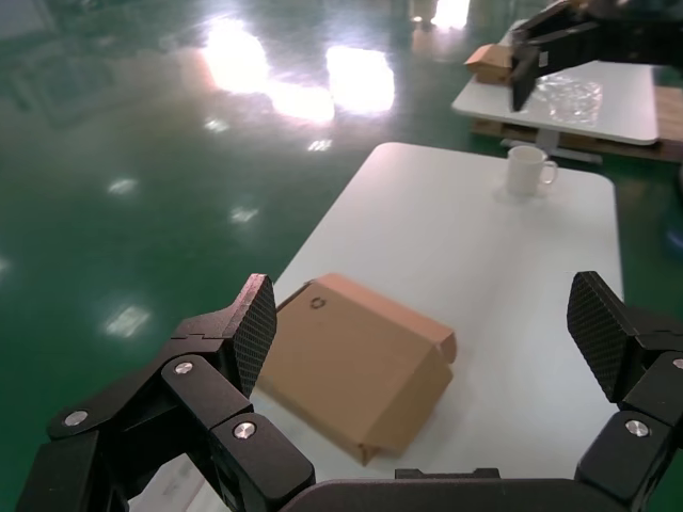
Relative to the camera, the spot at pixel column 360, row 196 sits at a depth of 40 inches.
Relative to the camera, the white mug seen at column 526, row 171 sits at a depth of 37 inches.
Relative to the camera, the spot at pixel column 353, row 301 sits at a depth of 28 inches.
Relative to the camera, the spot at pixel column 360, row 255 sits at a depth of 34 inches.
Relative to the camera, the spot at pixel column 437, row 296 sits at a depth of 30 inches.
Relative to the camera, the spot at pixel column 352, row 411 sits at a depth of 23 inches.
